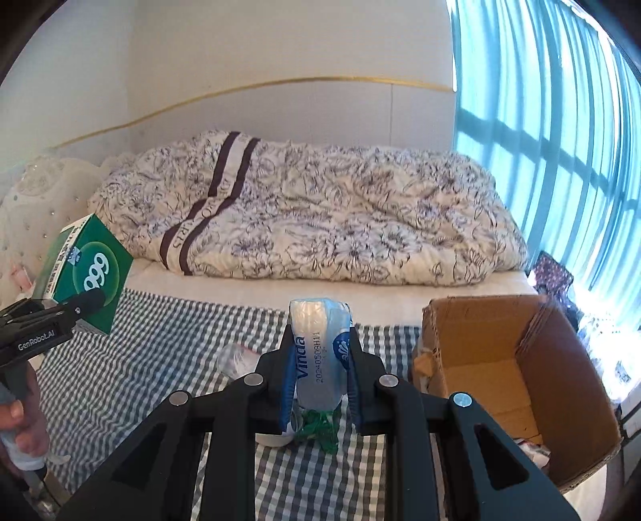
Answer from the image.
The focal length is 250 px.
Prompt: What depth does the camera see pixel [208, 320] at (inches)? A rough figure will do. Number only.
Response: 19

Prompt: Between pixel [360, 385] and pixel [460, 423], what's closest to the camera?
Response: pixel [460, 423]

Prompt: Has pixel [183, 242] got more than 10 inches of space between it and the camera? Answer yes or no.
Response: Yes.

Prompt: What's the camera's distance to pixel [134, 346] (inches)? A rough figure will do. Number only.
Response: 16

Prompt: which is nearer, pixel [460, 81] or pixel [406, 388]
Response: pixel [406, 388]

Prompt: Calculate the distance from pixel [208, 320] to pixel [360, 385]. Report lengths in inches. A rough figure will do. Number only.
Response: 19

Prompt: How far is pixel [460, 423] from pixel [406, 388] (inches)? A rough figure will do. Number only.
Response: 1

